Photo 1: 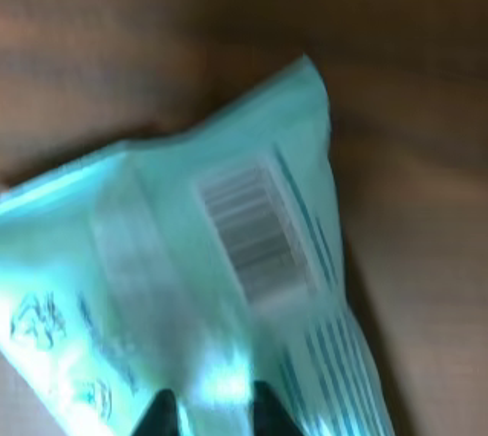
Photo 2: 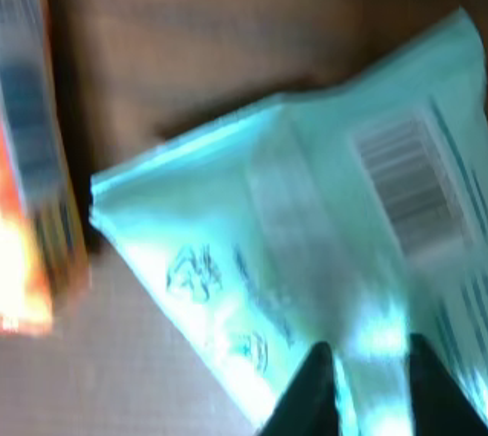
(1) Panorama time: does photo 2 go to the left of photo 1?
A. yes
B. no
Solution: A.
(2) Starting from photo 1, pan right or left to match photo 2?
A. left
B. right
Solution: A.
